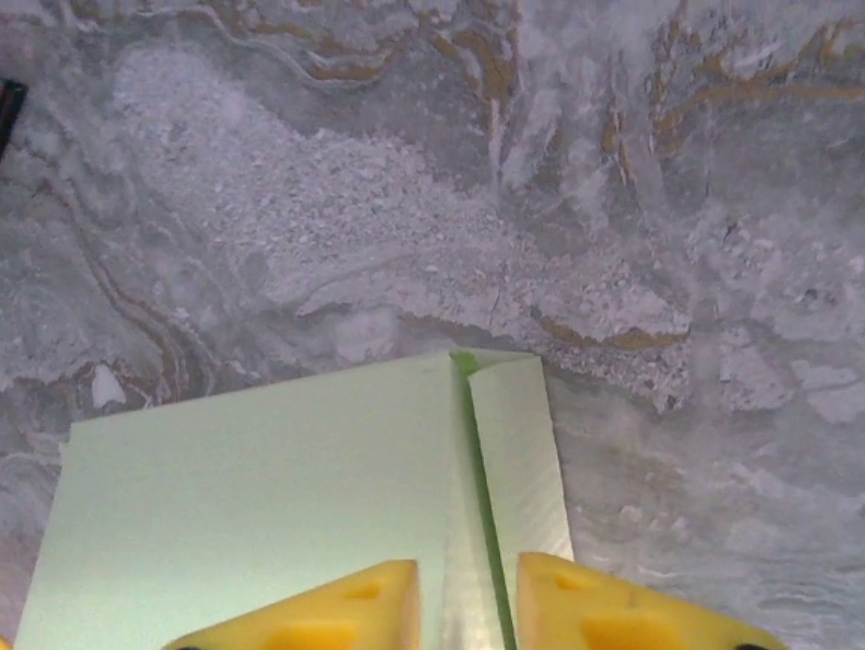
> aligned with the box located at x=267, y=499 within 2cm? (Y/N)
N.
